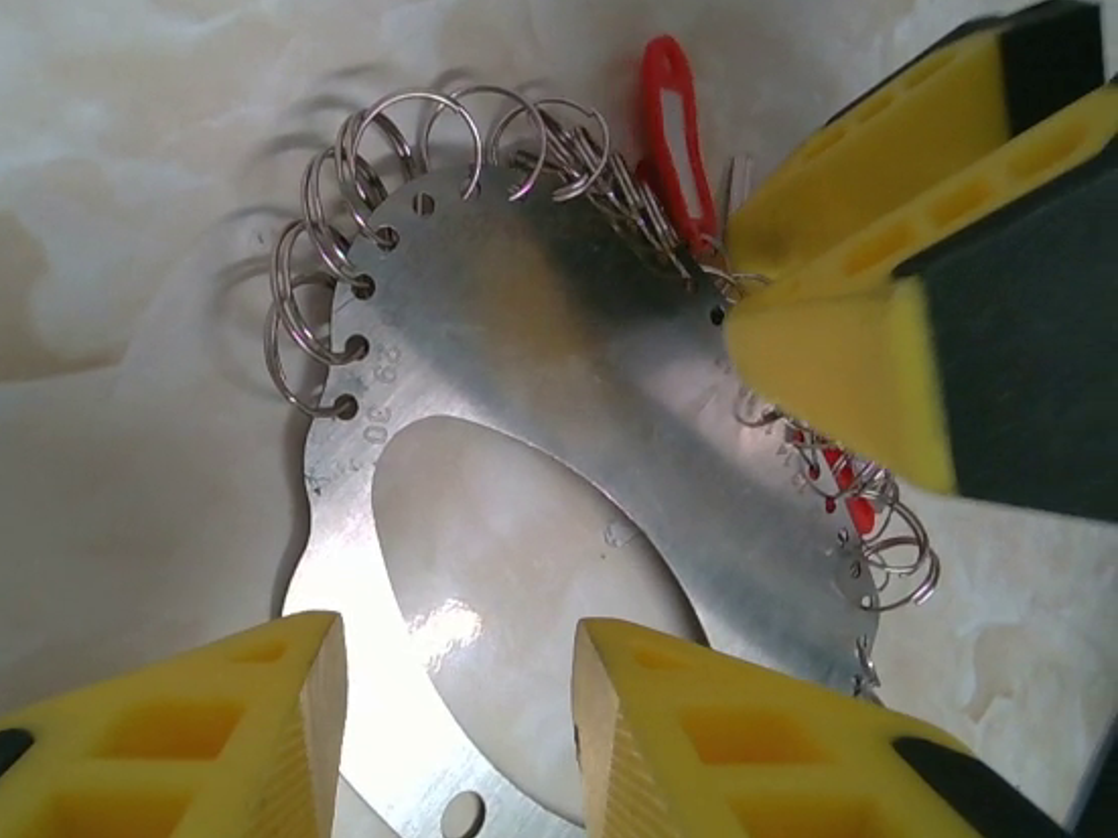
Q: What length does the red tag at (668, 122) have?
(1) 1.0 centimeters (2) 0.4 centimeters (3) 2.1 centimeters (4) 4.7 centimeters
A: (4)
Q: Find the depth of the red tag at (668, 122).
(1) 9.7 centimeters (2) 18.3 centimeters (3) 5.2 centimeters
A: (2)
